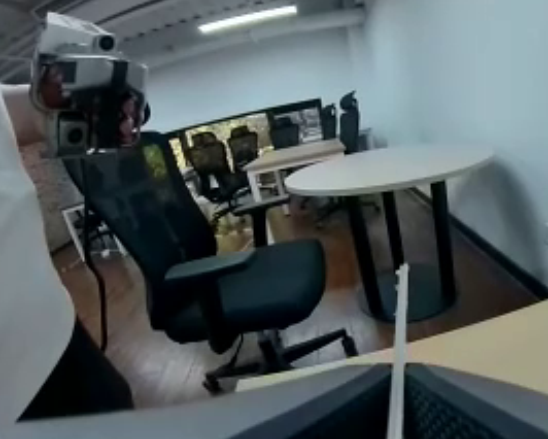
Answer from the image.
Along the viewing direction, how far away is point (485,211)?
Answer:
1.59 m.
Point (404,79) is how far from the camera?
Answer:
2.85 m.
depth from camera for point (307,5)
Answer:
5.25 m.
